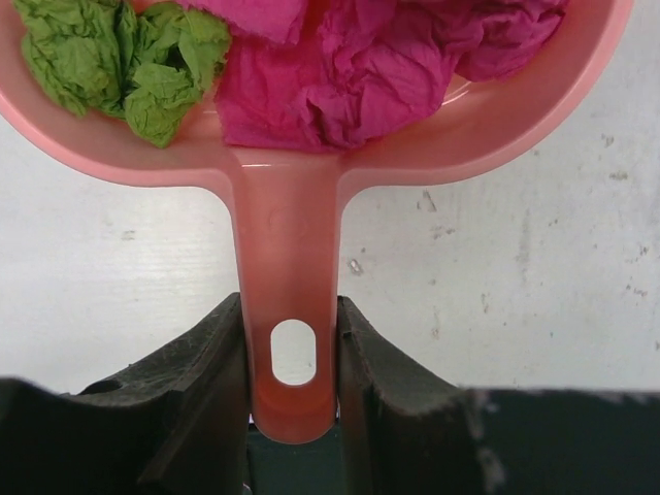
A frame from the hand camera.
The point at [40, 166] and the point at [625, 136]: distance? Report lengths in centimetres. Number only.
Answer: 36
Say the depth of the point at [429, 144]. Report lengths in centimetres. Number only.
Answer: 11
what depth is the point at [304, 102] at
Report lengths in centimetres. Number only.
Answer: 10
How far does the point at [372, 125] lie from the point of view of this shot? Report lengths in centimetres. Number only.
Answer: 10
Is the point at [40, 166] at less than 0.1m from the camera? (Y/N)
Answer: N
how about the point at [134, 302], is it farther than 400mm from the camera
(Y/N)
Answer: N
